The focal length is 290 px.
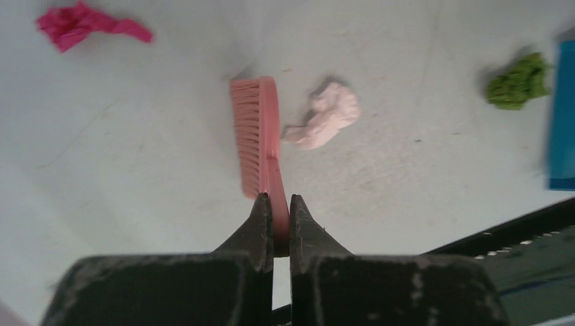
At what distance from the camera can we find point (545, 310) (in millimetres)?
326

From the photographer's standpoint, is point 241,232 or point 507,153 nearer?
point 241,232

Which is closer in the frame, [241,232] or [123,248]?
[241,232]

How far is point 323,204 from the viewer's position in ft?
1.02

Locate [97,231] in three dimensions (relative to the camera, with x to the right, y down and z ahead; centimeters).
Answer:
(-23.9, 8.4, 36.1)

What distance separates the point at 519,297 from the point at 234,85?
38.3 cm

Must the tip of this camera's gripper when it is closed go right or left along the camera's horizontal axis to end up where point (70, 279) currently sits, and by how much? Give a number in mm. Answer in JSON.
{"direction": "left", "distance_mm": 24}

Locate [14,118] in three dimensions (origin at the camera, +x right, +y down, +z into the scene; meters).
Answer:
(-0.293, -0.049, 0.308)

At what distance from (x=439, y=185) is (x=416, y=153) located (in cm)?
4.3

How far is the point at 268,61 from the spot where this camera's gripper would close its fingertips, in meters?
0.15

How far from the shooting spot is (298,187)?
0.999 ft

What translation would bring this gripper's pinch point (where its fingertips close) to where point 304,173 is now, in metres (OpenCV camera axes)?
(0.017, -0.008, 0.148)

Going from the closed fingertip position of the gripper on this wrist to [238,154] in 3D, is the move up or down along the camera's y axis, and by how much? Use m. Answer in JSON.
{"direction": "up", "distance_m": 0.027}

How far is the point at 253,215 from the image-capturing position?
0.11 m

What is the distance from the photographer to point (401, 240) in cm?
31.7

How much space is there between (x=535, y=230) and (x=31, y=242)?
1.969 feet

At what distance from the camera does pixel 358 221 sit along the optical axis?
314mm

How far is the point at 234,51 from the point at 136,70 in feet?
0.32

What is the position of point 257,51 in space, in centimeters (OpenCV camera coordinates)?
(-2.8, -9.8, 25.5)

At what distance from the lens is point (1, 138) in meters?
0.32

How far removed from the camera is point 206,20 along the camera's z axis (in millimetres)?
249

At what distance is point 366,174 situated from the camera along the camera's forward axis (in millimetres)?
291

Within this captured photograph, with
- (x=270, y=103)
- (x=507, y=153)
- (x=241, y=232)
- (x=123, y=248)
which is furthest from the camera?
(x=123, y=248)

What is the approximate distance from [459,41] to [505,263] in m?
0.24

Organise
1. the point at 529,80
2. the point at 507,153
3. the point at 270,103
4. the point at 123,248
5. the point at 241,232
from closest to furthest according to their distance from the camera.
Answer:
the point at 241,232, the point at 270,103, the point at 529,80, the point at 507,153, the point at 123,248

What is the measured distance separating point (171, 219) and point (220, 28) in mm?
217

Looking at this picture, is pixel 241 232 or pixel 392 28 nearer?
pixel 241 232
